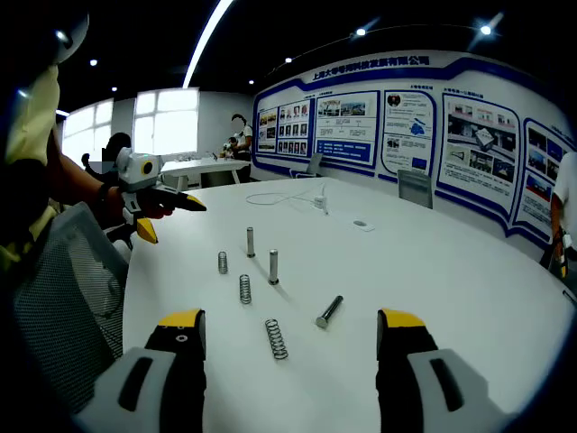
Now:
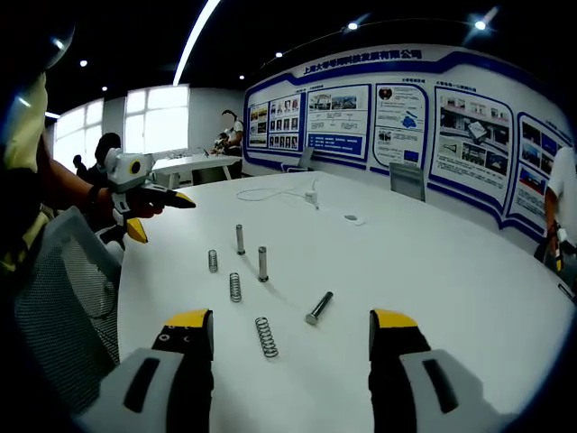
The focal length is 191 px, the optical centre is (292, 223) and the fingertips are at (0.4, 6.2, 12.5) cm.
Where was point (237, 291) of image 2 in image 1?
[247, 293]
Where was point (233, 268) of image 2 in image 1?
[243, 270]
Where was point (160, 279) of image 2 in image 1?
[169, 279]
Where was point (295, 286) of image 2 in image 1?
[305, 289]
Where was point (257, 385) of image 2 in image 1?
[265, 387]
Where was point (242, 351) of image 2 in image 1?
[250, 352]
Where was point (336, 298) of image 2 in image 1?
[346, 302]
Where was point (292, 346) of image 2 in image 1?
[301, 348]
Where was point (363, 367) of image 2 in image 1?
[371, 367]
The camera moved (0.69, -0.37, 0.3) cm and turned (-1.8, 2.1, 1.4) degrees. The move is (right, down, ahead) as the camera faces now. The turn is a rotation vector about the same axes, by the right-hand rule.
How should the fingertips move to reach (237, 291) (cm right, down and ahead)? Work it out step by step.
Same point in image 1: (247, 293)
Lens distortion: small
With the camera's turn undone = (247, 293) rotated by (1.8, -2.1, -1.4) degrees = (242, 288)
Parallax in x = 242 - 237 = 5 px, too small to triangulate
Estimated depth ≈ 24.6 cm
Right of the camera ≈ -7.6 cm
Down from the camera ≈ 9.5 cm
Offset = (right, down, depth) - fingertips = (-7.6, 9.5, 24.6) - (0.4, 6.2, 12.5) = (-8.0, 3.3, 12.1) cm
Between the fingers? no
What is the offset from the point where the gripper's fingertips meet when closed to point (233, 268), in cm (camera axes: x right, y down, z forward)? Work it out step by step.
Same point in image 1: (243, 270)
Lens distortion: small
With the camera's turn undone = (243, 270) rotated by (1.8, -2.1, -1.4) degrees = (237, 265)
Parallax in x = 237 - 233 = 4 px, too small to triangulate
Estimated depth ≈ 30.9 cm
Right of the camera ≈ -10.1 cm
Down from the camera ≈ 7.7 cm
Offset = (right, down, depth) - fingertips = (-10.1, 7.7, 30.9) - (0.4, 6.2, 12.5) = (-10.5, 1.5, 18.4) cm
Between the fingers? no
